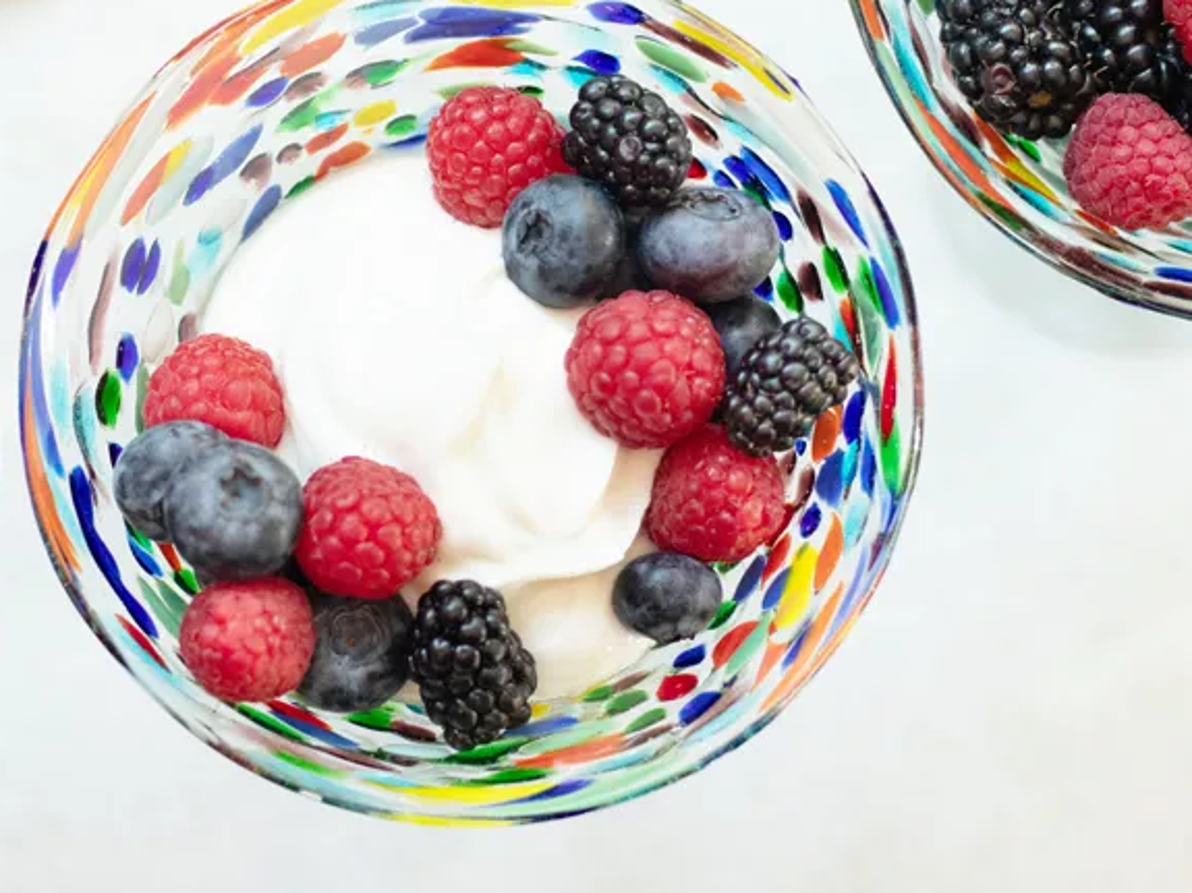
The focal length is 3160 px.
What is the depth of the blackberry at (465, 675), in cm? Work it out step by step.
Edge pixels: (468, 579), (468, 750)
Real size: about 2.3 cm
Apparent size = 750 - 579 = 171 px
Distance = focal length * real size / apparent size = 3160 * 2.3 / 171 = 42.5 cm
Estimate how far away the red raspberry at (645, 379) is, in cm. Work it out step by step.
Edge pixels: (564, 369), (726, 369)
Real size: about 2.1 cm
Apparent size = 726 - 564 = 162 px
Distance = focal length * real size / apparent size = 3160 * 2.1 / 162 = 41.0 cm
